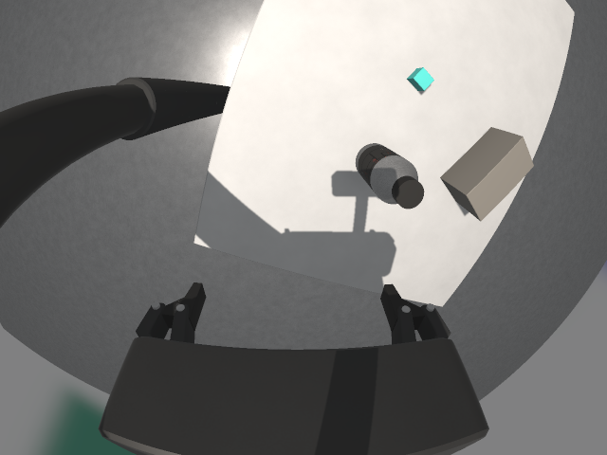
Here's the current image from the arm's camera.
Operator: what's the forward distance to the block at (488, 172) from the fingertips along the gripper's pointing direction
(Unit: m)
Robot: 0.165 m in the pointing direction.
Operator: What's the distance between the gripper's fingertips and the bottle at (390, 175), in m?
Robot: 0.166 m.
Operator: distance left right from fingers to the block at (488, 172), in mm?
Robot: 254 mm right or so.
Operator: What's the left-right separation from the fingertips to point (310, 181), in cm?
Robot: 2.2 cm right, approximately.
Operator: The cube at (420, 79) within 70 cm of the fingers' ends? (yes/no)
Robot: Yes
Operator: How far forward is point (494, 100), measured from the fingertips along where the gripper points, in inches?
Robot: Around 9.6 in forward.
